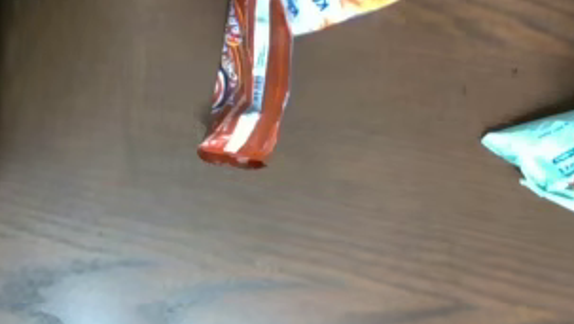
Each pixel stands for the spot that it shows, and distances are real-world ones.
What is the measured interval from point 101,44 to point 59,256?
0.462 ft

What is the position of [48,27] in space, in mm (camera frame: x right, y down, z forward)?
(-155, -87, 386)

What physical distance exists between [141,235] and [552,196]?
0.902 feet

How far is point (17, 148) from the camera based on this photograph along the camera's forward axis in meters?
0.38

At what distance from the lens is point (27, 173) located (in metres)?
0.38

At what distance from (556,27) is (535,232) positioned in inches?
5.60

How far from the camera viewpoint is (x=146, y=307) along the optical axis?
1.304ft

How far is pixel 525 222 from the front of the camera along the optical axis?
1.441ft

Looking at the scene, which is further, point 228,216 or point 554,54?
point 554,54

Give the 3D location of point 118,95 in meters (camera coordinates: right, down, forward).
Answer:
(-0.110, -0.043, 0.393)

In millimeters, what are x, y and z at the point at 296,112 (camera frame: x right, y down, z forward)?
(5, -33, 413)

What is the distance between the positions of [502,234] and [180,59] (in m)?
0.25

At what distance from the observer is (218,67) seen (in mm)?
404

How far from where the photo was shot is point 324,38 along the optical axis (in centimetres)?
41.6

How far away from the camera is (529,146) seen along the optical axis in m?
0.42

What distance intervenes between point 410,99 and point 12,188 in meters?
0.27

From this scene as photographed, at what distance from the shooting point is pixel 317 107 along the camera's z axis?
0.41 meters

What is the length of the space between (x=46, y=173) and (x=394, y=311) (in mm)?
250

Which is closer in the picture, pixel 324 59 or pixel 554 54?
pixel 324 59

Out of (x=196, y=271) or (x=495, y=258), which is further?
(x=495, y=258)

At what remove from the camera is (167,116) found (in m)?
0.40
